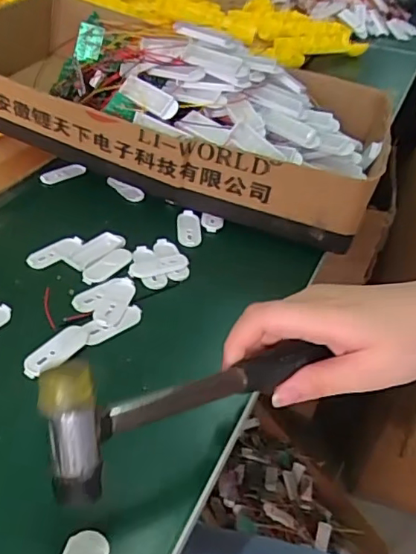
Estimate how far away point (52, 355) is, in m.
0.356
